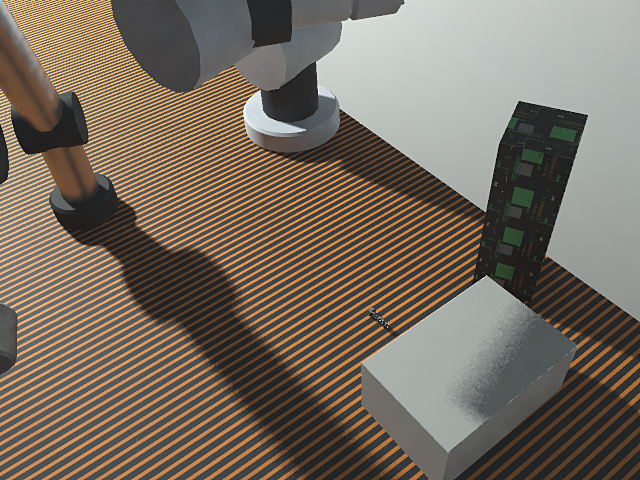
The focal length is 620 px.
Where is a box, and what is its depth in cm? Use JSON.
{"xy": [527, 195], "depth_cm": 59.6}
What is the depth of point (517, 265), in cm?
66.3
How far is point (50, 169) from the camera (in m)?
0.762
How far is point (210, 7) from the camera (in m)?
0.497
